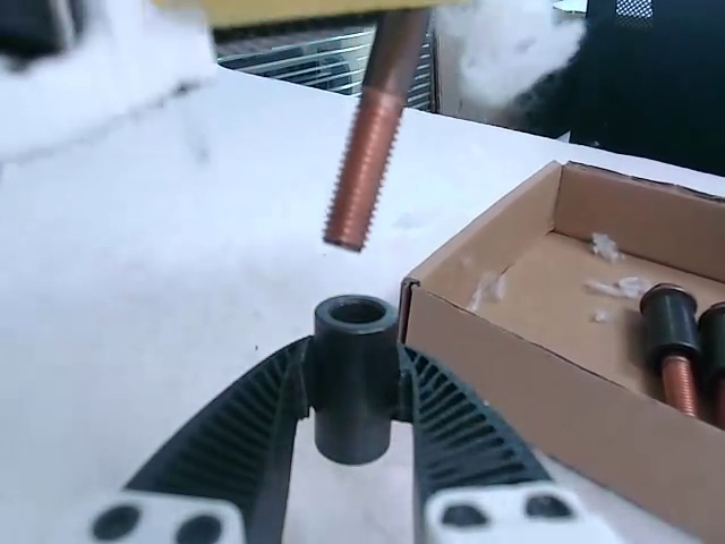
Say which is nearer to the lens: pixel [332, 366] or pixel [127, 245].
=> The nearer one is pixel [332, 366].
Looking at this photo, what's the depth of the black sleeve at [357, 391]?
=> Somewhere near 4.7 inches.
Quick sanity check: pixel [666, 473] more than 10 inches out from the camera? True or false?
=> false
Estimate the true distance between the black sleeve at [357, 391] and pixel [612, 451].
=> The distance is about 3.8 inches.
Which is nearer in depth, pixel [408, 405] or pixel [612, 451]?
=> Closer: pixel [408, 405]
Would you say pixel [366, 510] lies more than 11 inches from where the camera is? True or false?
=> false
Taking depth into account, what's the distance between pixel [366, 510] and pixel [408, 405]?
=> I get 2.7 inches.
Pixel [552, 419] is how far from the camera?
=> It's 6.9 inches away.
